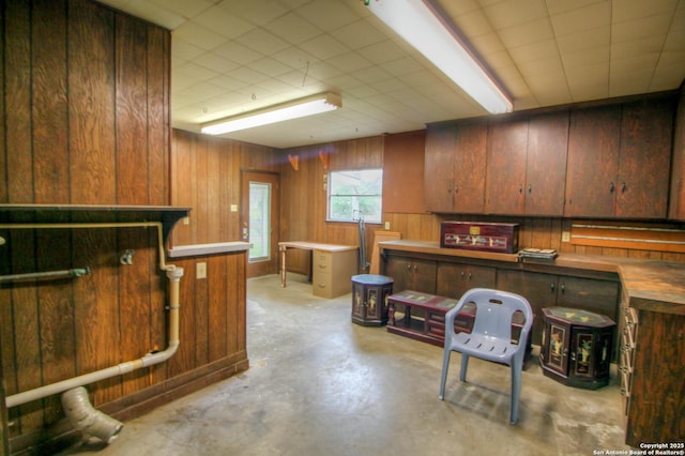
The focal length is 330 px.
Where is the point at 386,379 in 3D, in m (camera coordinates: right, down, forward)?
(0.37, 1.27, 2.79)

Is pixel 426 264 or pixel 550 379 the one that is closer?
pixel 550 379

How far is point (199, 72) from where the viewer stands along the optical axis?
10.0 feet

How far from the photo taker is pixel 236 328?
9.42 feet

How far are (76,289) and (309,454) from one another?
5.58 feet

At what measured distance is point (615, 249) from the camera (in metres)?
3.56

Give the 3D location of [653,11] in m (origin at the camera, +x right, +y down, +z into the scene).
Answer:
(1.84, -1.28, 1.97)

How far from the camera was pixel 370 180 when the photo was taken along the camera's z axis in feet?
18.7

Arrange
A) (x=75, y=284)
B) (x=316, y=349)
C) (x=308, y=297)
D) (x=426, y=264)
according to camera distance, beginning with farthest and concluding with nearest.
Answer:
(x=308, y=297)
(x=426, y=264)
(x=316, y=349)
(x=75, y=284)

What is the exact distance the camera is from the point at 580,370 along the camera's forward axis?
108 inches

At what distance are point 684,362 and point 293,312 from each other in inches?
147

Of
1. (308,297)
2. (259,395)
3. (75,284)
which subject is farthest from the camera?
(308,297)

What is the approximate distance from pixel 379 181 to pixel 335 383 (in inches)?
142

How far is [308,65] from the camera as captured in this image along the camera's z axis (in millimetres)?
2830

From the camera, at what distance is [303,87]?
3357 millimetres

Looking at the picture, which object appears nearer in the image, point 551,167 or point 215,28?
point 215,28

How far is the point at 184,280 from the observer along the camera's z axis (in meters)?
2.50

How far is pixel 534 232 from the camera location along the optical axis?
407 centimetres

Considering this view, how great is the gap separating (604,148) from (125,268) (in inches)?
176

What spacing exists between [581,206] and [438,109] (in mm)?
1889

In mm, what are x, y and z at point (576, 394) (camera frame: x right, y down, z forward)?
(1862, 1325, 2645)

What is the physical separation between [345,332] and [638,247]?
3.22 m

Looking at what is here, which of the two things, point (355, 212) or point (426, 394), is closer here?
point (426, 394)
